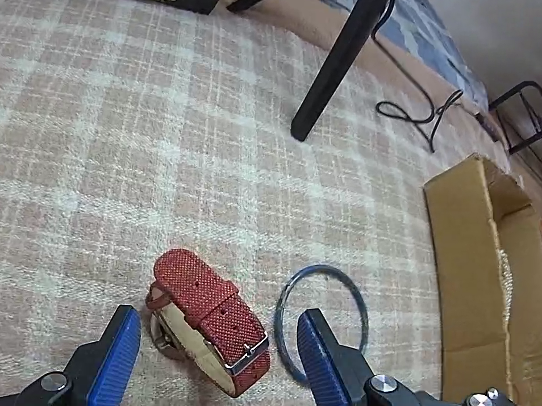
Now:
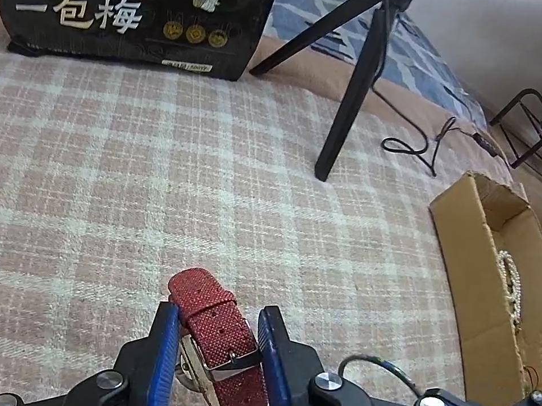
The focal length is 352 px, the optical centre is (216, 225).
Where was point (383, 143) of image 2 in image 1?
[378, 106]
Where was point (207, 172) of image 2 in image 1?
[148, 118]
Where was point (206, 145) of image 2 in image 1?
[154, 84]
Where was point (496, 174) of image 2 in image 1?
[497, 161]
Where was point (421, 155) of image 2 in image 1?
[420, 126]
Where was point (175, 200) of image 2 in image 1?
[101, 151]
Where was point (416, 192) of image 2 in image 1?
[410, 168]
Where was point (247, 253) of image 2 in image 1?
[188, 226]
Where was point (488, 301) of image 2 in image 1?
[483, 308]
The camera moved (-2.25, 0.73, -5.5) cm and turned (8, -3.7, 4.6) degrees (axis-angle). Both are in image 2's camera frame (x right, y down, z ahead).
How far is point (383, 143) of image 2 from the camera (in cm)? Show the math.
Same point in image 1: (378, 106)
Lens distortion: too large to triangulate
Depth ≈ 34.5 cm
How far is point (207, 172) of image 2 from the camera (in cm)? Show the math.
Same point in image 1: (148, 118)
Lens distortion: too large to triangulate
Depth ≈ 25.2 cm
